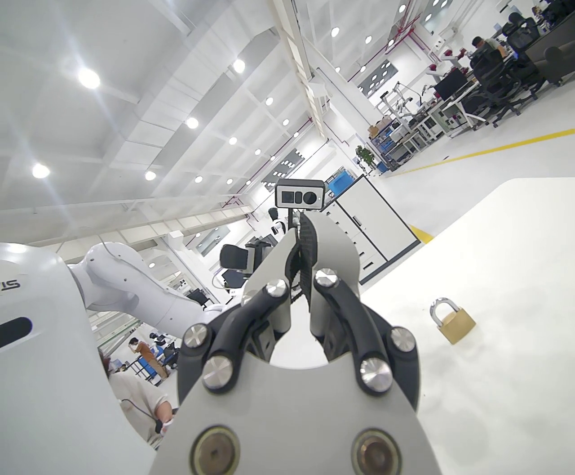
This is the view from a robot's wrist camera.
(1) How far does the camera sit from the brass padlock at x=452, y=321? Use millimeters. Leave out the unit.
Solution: 278
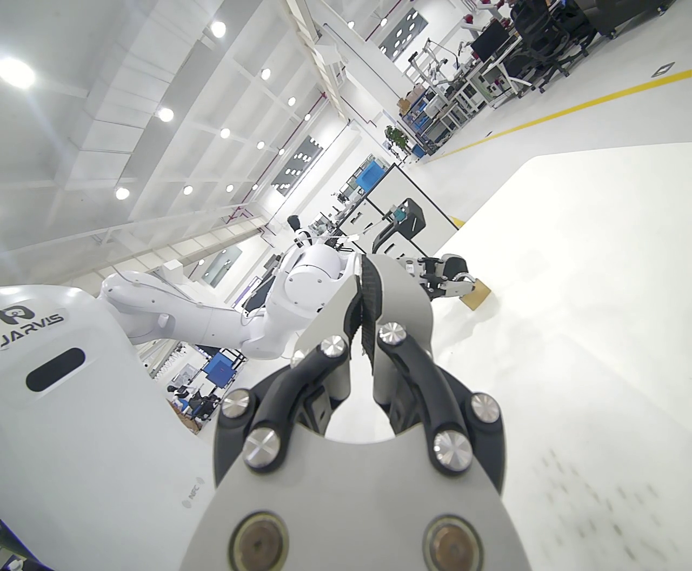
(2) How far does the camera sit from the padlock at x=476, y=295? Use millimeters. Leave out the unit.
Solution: 421
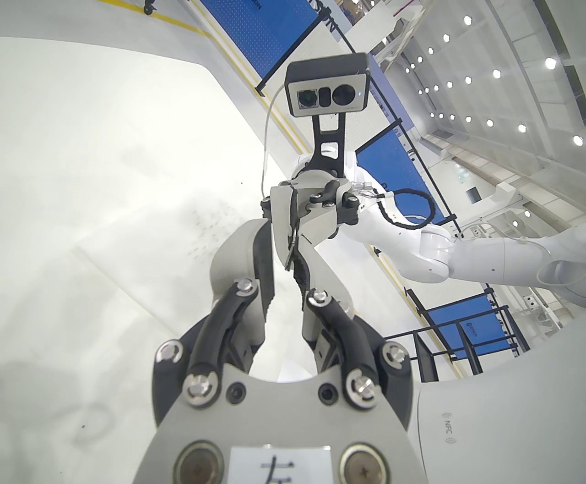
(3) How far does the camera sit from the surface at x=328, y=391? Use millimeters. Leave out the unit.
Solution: 60
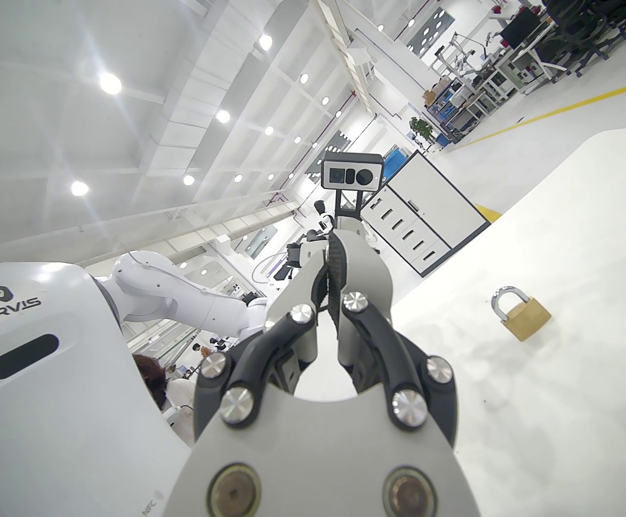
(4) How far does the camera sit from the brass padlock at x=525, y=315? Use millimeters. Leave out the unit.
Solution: 242
